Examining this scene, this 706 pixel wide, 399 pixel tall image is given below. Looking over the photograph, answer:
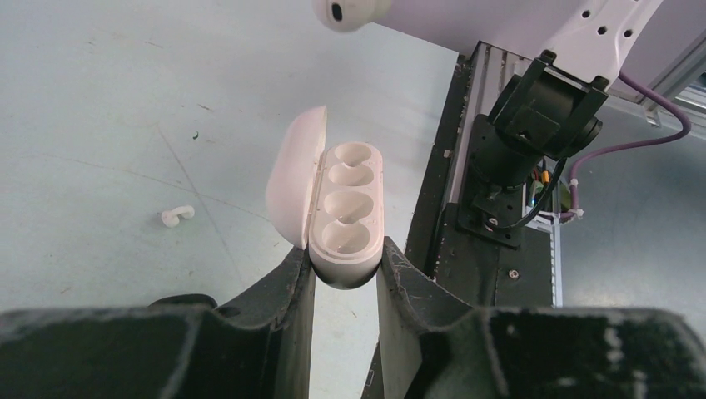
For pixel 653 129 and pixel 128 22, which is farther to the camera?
pixel 653 129

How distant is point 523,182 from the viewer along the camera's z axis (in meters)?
0.396

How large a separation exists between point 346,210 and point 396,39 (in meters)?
0.540

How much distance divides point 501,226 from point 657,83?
45.5cm

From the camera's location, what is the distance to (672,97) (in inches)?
22.79

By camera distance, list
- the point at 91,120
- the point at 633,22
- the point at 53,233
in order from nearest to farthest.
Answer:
the point at 633,22, the point at 53,233, the point at 91,120

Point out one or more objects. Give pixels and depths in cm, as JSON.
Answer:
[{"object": "bench", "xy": [100, 100], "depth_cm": 39.5}, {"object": "open charging case", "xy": [345, 208], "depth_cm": 12.2}]

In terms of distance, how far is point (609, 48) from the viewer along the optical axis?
0.280 m

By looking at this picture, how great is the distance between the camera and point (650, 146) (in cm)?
53.5

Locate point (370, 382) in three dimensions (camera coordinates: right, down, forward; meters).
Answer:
(0.011, 0.143, 0.279)

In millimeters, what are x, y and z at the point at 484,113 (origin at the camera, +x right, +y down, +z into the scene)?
(181, -123, 504)

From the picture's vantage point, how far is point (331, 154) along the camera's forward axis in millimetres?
141

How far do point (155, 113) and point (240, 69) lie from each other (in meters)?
0.126

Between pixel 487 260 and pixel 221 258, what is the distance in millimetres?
254

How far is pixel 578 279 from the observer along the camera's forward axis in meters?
0.368

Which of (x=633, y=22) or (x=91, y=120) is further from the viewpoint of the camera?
(x=91, y=120)

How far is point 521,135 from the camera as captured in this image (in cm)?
32.5

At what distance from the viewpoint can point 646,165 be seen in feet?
1.656
